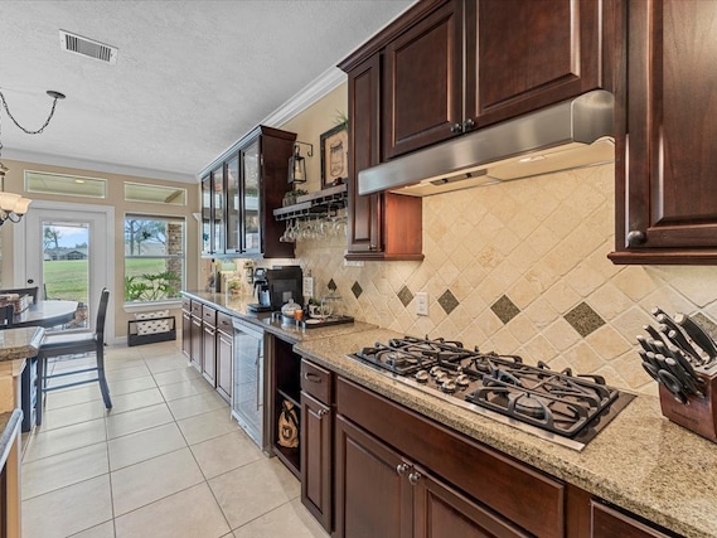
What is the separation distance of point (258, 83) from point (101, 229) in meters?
4.01

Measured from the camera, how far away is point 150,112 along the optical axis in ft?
11.1

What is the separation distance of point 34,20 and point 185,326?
317 centimetres

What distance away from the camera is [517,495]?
3.08 feet

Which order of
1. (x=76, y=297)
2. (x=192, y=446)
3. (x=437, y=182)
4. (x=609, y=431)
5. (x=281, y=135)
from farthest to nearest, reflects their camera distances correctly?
(x=76, y=297)
(x=281, y=135)
(x=192, y=446)
(x=437, y=182)
(x=609, y=431)

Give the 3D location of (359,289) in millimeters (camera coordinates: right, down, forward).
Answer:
(6, 149, 2515)

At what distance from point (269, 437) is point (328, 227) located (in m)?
1.60

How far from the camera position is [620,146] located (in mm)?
1021

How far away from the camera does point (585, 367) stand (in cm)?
138

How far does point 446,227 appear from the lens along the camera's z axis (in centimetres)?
190

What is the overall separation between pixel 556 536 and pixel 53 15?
345 centimetres

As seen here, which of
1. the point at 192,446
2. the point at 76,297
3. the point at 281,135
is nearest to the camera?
the point at 192,446

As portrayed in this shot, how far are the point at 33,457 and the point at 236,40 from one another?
3.25 meters

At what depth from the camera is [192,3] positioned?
1948 mm

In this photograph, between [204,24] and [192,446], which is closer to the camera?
[204,24]

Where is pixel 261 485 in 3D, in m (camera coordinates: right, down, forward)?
(-0.61, 1.36, 2.12)

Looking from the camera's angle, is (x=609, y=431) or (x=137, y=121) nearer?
(x=609, y=431)

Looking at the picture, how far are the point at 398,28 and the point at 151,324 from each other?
5490 millimetres

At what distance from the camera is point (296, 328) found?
88.6 inches

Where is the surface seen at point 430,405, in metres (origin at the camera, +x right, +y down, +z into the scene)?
(0.24, 0.46, 1.15)

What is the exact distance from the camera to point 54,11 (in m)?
2.00

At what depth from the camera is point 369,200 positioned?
6.33 feet

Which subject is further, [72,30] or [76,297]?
[76,297]
